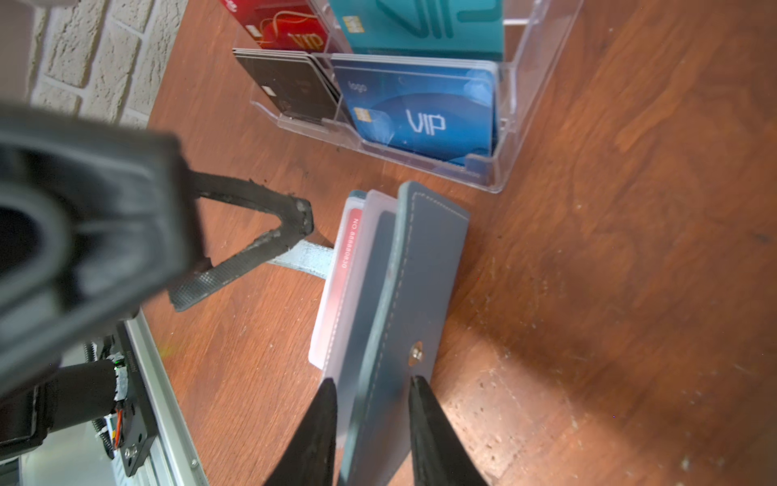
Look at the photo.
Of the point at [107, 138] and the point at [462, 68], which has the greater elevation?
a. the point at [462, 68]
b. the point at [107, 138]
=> b. the point at [107, 138]
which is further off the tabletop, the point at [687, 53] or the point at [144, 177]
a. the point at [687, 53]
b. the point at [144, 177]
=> b. the point at [144, 177]
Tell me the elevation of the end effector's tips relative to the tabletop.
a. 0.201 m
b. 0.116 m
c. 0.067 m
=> c. 0.067 m
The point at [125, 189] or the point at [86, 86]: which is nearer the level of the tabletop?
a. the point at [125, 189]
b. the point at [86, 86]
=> b. the point at [86, 86]
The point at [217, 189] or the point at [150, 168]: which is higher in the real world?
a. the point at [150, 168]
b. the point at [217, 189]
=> a. the point at [150, 168]
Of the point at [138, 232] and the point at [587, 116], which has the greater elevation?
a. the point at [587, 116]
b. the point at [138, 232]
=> b. the point at [138, 232]
